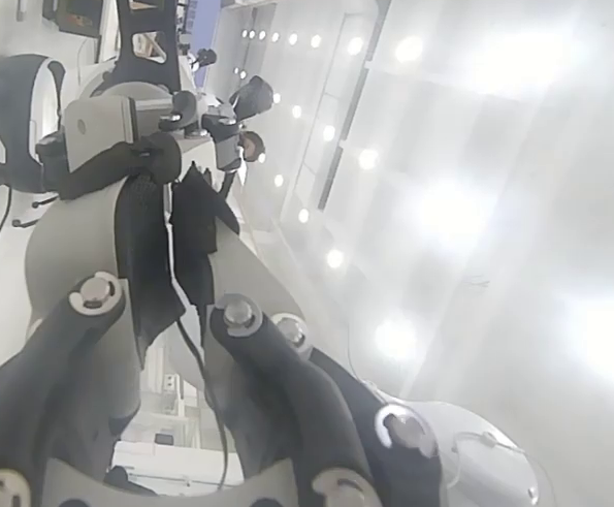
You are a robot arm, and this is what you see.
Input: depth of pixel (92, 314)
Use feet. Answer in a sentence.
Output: The range from the camera to pixel (92, 314) is 0.3 feet.
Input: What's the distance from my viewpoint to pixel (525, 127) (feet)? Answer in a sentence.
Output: As far as I can tell, pixel (525, 127) is 15.5 feet from the camera.
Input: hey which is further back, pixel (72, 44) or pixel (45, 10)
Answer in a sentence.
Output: Of pixel (72, 44) and pixel (45, 10), the one sitting further away is pixel (72, 44).
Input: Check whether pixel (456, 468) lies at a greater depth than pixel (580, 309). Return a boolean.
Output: False
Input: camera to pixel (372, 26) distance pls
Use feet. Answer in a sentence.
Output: Along the camera's viewing axis, pixel (372, 26) is 20.3 feet out.
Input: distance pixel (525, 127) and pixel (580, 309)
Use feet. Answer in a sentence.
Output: The actual distance between pixel (525, 127) and pixel (580, 309) is close to 5.2 feet.
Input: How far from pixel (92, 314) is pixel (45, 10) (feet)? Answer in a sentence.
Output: The vector from pixel (45, 10) to pixel (92, 314) has a length of 10.0 feet.
